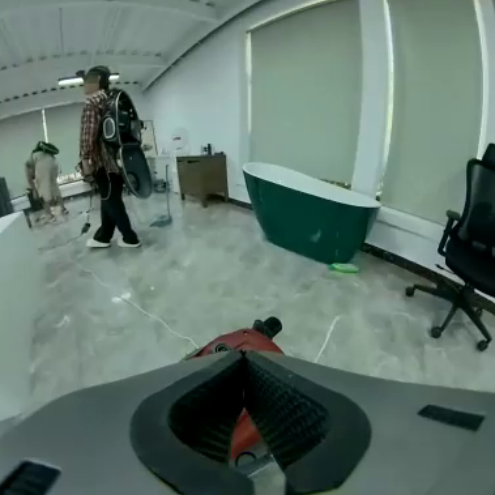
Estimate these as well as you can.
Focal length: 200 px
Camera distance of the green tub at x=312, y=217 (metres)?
The camera sees the green tub at x=312, y=217 at a depth of 1.41 metres.

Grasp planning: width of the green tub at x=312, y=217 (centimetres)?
The true width of the green tub at x=312, y=217 is 101 centimetres.

